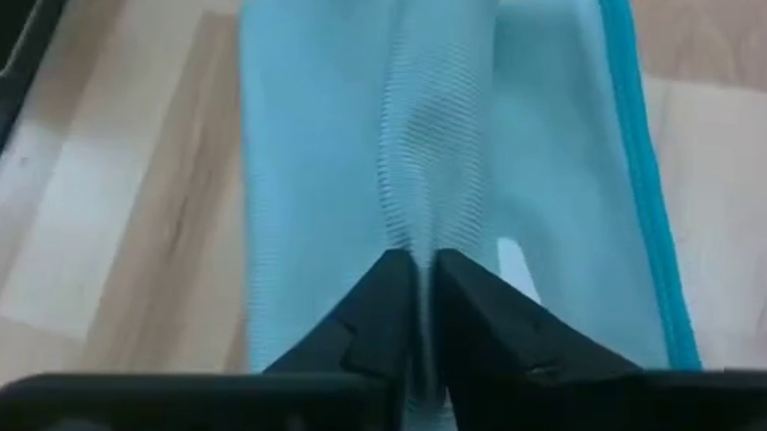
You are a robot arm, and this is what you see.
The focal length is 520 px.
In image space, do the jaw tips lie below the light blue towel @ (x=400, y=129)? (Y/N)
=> Y
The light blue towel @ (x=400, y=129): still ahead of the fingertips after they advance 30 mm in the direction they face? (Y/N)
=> N
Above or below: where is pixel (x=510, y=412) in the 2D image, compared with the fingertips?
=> below
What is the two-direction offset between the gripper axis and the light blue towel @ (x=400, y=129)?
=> 4 mm to the left / 26 mm up
